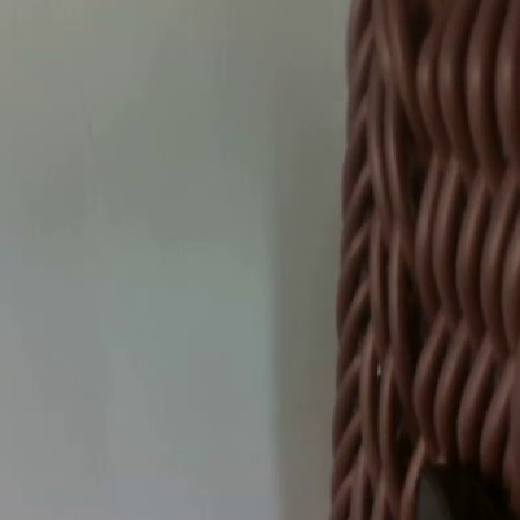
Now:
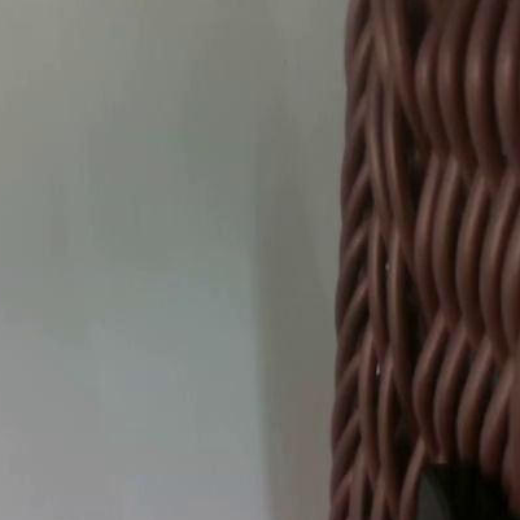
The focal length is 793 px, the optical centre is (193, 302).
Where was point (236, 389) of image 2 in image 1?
[203, 302]
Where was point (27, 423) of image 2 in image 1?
out of view
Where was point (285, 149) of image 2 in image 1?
[254, 42]
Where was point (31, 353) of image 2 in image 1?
out of view
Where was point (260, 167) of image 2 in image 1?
[225, 62]
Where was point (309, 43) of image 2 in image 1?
out of view
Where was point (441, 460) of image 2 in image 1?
on the gripper
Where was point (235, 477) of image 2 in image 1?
[203, 394]
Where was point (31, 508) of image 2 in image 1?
out of view
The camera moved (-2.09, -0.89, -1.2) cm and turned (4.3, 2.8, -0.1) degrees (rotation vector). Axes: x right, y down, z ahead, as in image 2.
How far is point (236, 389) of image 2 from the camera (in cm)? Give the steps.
In image 1: (203, 302)
Lens distortion: small
With the camera's turn undone = (203, 302) rotated by (-4.3, -2.8, 0.1) degrees = (164, 362)
Disparity in x = 164 - 236 = -72 px
Pixels from centre = 164 - 193 = -29 px
Depth = (focal length * move right - pixels from centre * move ahead) / disparity = (793 * (-2.09) - (-29) * (-1.2)) / (-72) = (-1657.37 - 34.8) / (-72) = -1692.17 / (-72) = 23.5 cm
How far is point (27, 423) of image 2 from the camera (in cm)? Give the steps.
In image 1: out of view, so can't triangulate
Depth by eye: about 20.4 cm
